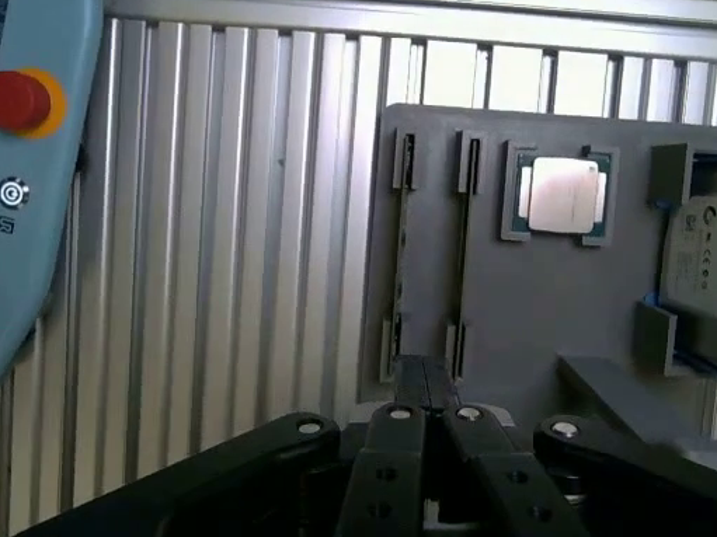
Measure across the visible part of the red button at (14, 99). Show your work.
Actual size ~ 2.9 cm
Edge pixels: (14, 72), (14, 131)
Apparent size = 131 - 72 = 59 px
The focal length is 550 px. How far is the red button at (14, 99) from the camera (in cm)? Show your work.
Depth = focal length * actual size / apparent size = 550 * 2.9 / 59 = 27.0 cm
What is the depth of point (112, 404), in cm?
33.9
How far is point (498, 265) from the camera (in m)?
0.330
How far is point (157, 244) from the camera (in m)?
0.335
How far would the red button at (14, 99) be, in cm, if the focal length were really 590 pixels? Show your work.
Depth = focal length * actual size / apparent size = 590 * 2.9 / 59 = 29.0 cm
